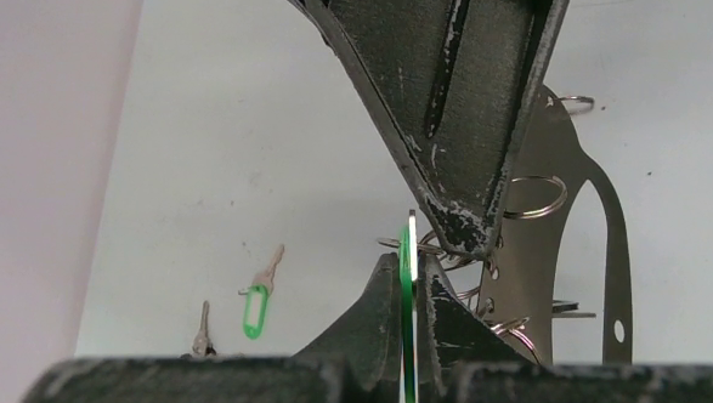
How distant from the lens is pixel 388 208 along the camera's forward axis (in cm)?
41.2

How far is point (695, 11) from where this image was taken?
0.959ft

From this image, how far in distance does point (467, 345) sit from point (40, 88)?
68.5 centimetres

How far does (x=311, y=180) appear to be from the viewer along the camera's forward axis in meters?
0.47

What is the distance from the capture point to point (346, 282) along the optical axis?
1.395 ft

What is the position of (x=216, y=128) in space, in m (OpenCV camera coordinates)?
(-0.144, -0.077, 0.566)

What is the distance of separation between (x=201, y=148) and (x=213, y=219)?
0.275 feet

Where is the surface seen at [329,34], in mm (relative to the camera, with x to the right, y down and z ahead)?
(-6, -40, 128)

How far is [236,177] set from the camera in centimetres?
53.4

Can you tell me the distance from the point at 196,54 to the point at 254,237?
243mm

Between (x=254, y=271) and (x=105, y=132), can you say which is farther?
(x=105, y=132)

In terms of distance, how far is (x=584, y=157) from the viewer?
320 millimetres

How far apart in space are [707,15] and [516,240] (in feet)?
0.58

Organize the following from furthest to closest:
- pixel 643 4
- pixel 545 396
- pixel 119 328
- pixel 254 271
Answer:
pixel 119 328 > pixel 254 271 > pixel 643 4 > pixel 545 396

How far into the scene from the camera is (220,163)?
0.55m

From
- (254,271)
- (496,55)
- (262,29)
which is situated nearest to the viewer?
(496,55)

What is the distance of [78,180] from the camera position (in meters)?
0.67

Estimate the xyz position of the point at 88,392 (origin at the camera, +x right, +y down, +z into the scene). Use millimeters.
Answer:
(-17, 12, 35)

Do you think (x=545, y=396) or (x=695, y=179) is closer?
(x=545, y=396)

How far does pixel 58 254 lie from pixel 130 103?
198 mm

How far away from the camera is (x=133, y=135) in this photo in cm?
66.7

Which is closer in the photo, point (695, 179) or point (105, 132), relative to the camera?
point (695, 179)

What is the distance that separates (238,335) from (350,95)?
0.788 feet
